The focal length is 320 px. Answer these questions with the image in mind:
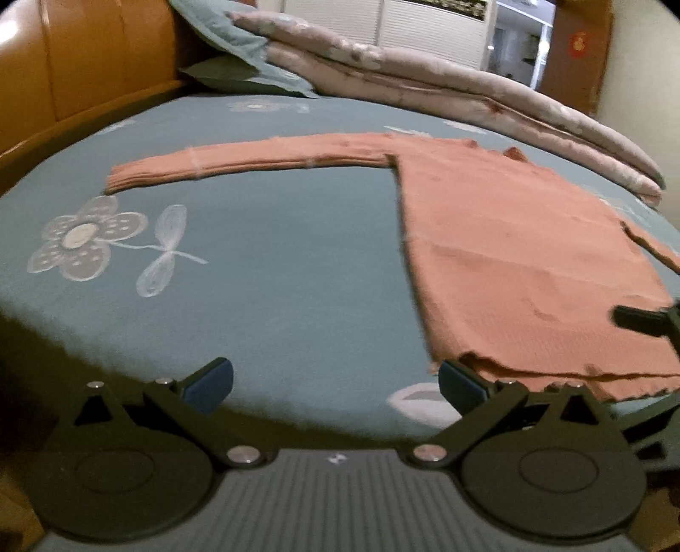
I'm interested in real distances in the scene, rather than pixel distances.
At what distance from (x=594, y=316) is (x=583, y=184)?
2.126 feet

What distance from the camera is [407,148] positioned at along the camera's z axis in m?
0.46

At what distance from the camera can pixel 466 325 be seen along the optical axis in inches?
8.35

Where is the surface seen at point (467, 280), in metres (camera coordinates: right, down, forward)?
(0.110, -0.006, 0.249)

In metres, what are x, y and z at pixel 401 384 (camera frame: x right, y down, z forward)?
(0.039, 0.059, 0.181)

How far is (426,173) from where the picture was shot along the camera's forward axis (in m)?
0.40

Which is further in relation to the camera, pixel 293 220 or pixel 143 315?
pixel 293 220

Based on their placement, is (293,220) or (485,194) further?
(485,194)

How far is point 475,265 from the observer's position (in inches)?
10.44

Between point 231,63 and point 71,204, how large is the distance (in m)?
0.72

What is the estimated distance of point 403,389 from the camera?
0.18 meters

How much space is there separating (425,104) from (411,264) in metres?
0.82

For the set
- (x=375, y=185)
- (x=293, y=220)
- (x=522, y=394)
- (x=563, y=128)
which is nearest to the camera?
(x=522, y=394)

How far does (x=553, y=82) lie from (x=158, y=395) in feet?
11.28

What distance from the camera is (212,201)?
0.31m

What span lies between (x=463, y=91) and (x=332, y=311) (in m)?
0.94

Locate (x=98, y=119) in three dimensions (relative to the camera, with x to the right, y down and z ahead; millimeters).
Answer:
(-534, -375, 485)

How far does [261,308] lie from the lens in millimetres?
214

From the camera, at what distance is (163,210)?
0.29 meters

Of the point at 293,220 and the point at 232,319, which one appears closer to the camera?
the point at 232,319

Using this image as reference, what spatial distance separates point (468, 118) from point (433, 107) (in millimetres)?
116

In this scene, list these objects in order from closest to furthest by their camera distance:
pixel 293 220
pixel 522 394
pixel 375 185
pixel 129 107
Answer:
pixel 522 394
pixel 293 220
pixel 375 185
pixel 129 107

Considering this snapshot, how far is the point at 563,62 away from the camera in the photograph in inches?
68.36
